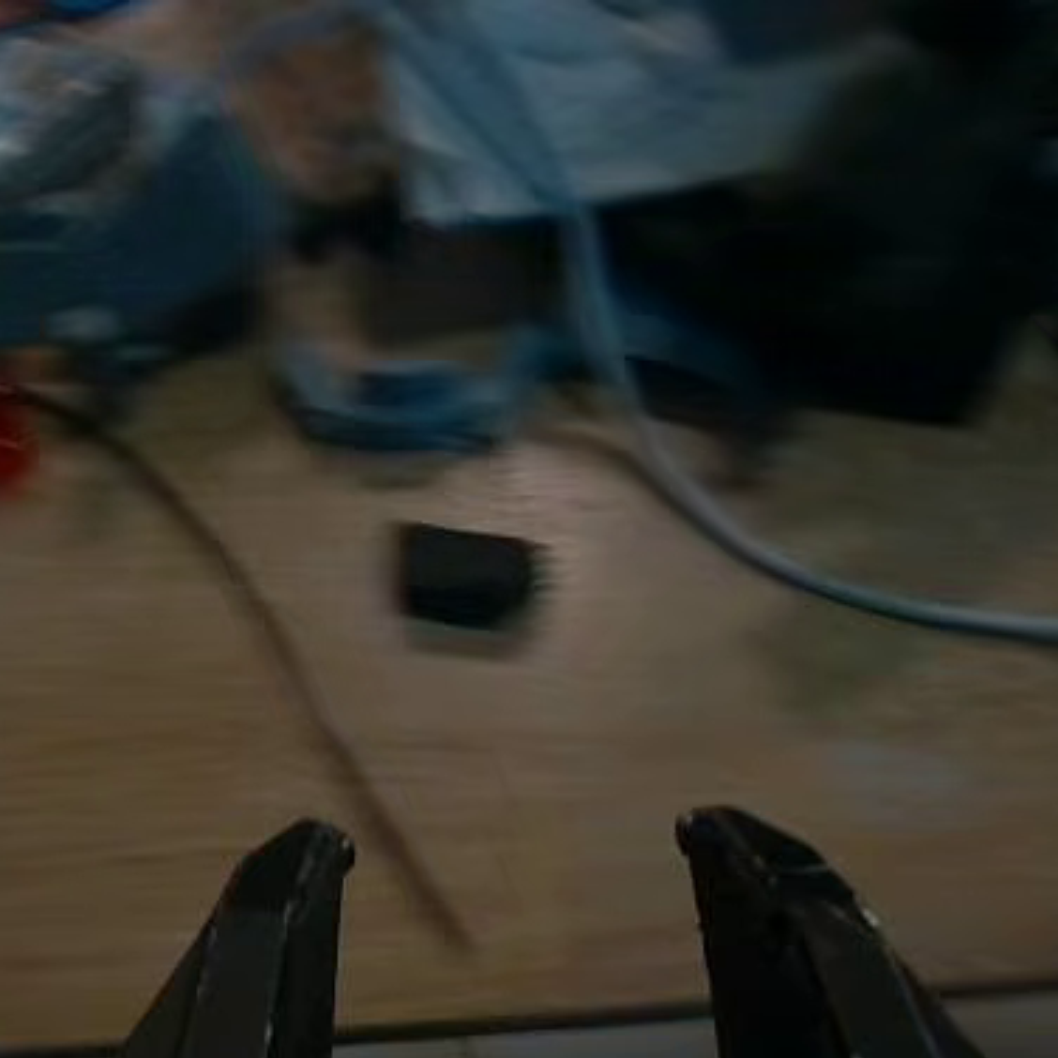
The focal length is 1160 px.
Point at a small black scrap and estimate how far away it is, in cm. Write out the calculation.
Pixel: (465, 575)
Edges: (392, 568), (540, 591)
Span in pixels = √((540 − 392)² + (591 − 568)²) = 150 px
True span ≈ 3.1 cm
Distance = focal length × true span / span in pixels = 1160 × 3.1 / 150 = 24.0 cm
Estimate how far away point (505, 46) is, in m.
0.264
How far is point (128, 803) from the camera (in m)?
0.223
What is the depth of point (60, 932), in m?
0.208
